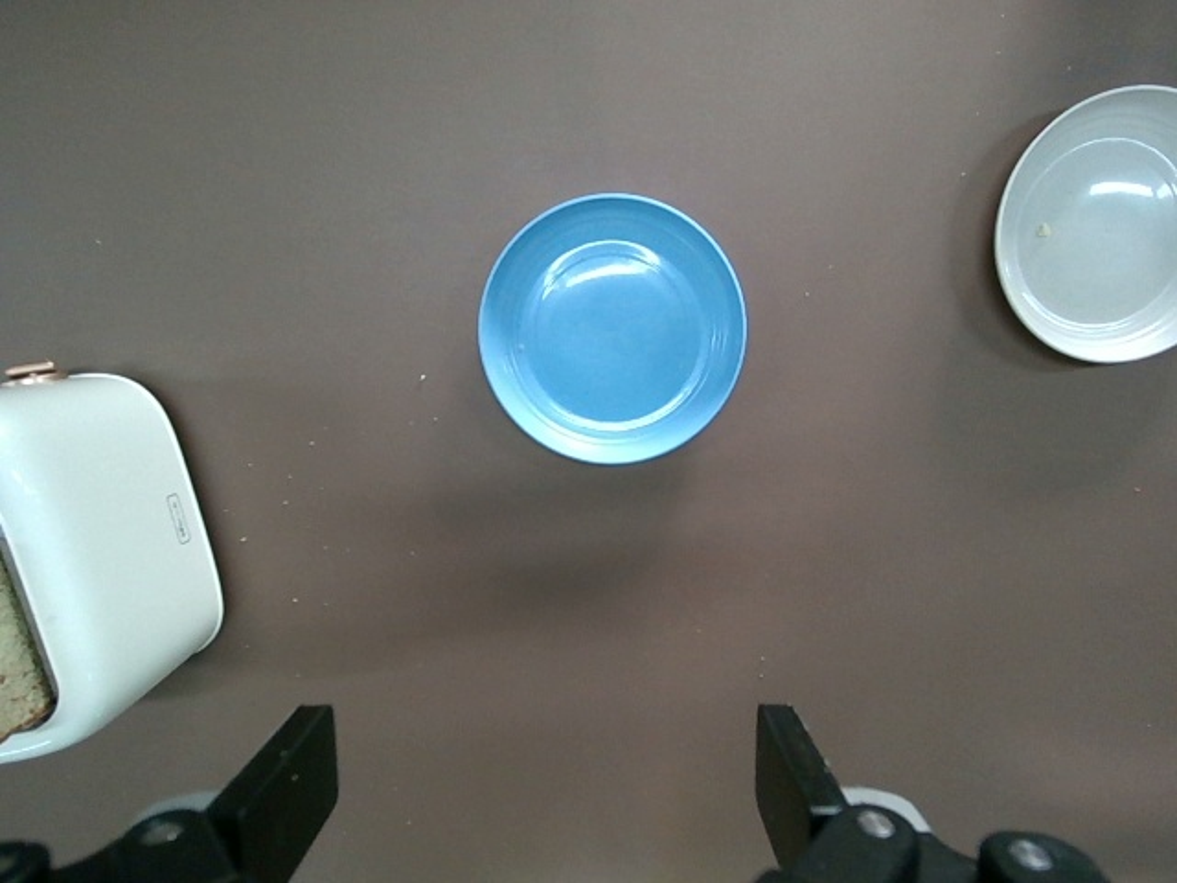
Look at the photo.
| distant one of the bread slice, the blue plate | The blue plate |
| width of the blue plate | 19.7 cm |
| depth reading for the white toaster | 44.6 cm |
